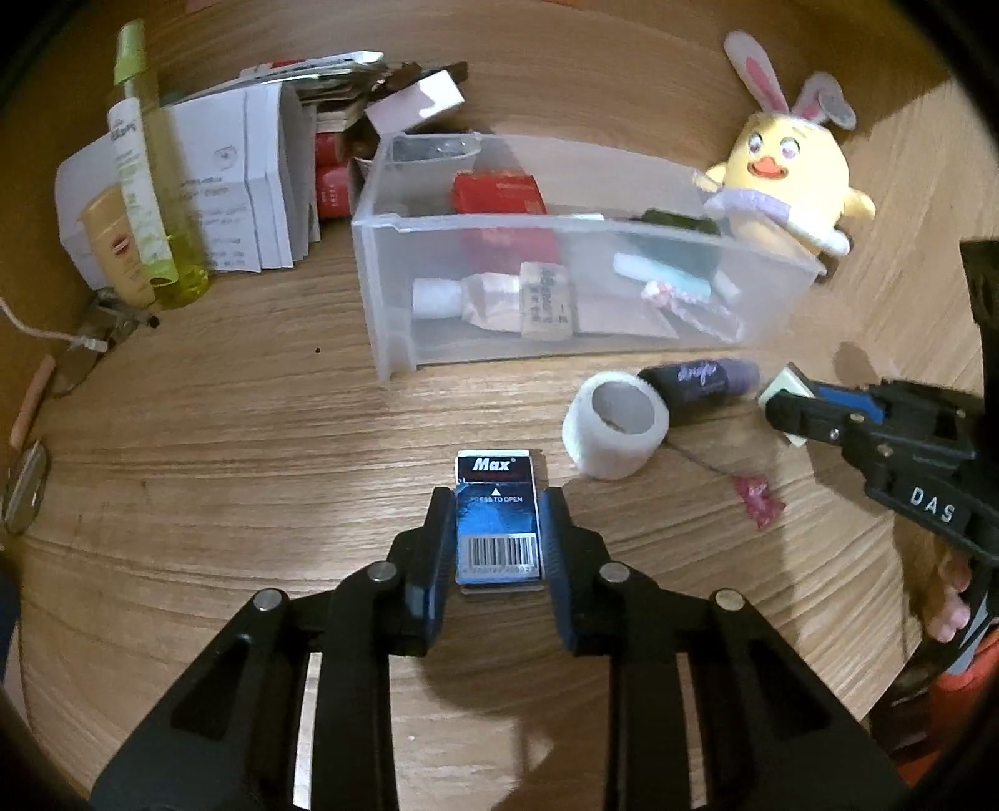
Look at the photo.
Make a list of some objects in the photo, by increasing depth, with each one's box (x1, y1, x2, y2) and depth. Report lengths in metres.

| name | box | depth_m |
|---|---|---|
| red box | [451, 172, 560, 274] | 0.132 |
| small white box | [757, 364, 815, 448] | 0.143 |
| dark purple tube | [638, 359, 760, 412] | 0.150 |
| folded white paper | [55, 84, 316, 289] | 0.155 |
| white tape roll | [562, 371, 669, 480] | 0.158 |
| clear plastic bin | [352, 134, 822, 380] | 0.160 |
| red box | [315, 132, 347, 168] | 0.211 |
| small white box | [366, 70, 465, 137] | 0.222 |
| red box | [316, 162, 351, 220] | 0.233 |

